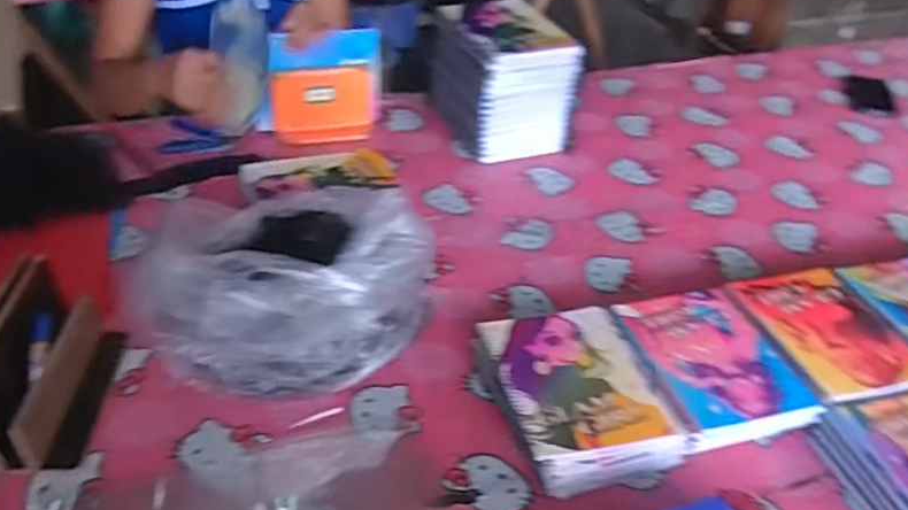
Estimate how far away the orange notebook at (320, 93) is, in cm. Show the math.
Edges: (268, 86), (381, 86)
Actual size ≈ 18.3 cm
Apparent size = 381 - 268 = 113 px
Focal length ≈ 730 px
Distance = focal length × actual size / apparent size = 730 × 18.3 / 113 = 118.2 cm
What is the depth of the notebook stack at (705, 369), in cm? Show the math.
Edges: (612, 307), (823, 410)
Actual size ≈ 26.2 cm
Apparent size = √((823 - 612)² + (410 - 307)²) = 235 px
Distance = focal length × actual size / apparent size = 730 × 26.2 / 235 = 81.4 cm
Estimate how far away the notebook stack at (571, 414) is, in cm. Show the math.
Edges: (476, 326), (690, 453)
Actual size ≈ 26.6 cm
Apparent size = √((690 - 476)² + (453 - 326)²) = 249 px
Distance = focal length × actual size / apparent size = 730 × 26.6 / 249 = 78.0 cm
